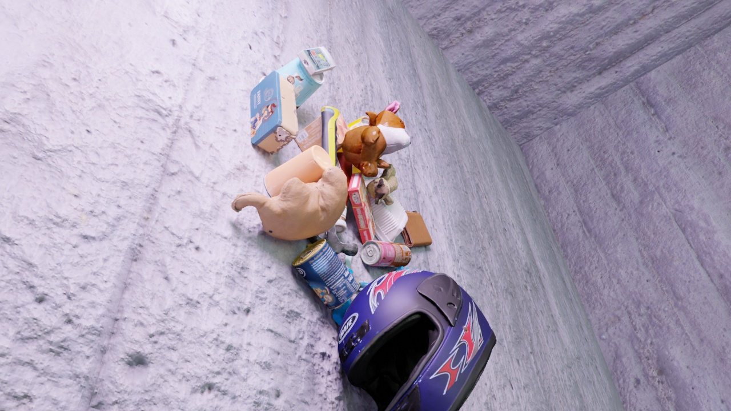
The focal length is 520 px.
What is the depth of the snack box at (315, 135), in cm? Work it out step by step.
Edges: (297, 135), (348, 129)
Real size parallel to the image plane ≈ 11.9 cm
Size in pixels = √((348 - 297)² + (135 - 129)²) = 51 px
Depth = focal length × real size / size in pixels = 520 × 11.9 / 51 = 121.3 cm
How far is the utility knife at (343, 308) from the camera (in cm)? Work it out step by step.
Edges: (352, 257), (336, 324)
Real size parallel to the image plane ≈ 13.9 cm
Size in pixels = √((352 - 336)² + (324 - 257)²) = 69 px
Depth = focal length × real size / size in pixels = 520 × 13.9 / 69 = 104.8 cm
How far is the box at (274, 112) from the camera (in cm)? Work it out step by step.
Edges: (272, 71), (275, 152)
Real size parallel to the image plane ≈ 17.0 cm
Size in pixels = √((275 - 272)² + (152 - 71)²) = 81 px
Depth = focal length × real size / size in pixels = 520 × 17.0 / 81 = 109.1 cm
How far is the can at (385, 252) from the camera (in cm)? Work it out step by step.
Edges: (360, 251), (411, 256)
Real size parallel to the image plane ≈ 12.0 cm
Size in pixels = √((411 - 360)² + (256 - 251)²) = 51 px
Depth = focal length × real size / size in pixels = 520 × 12.0 / 51 = 122.4 cm
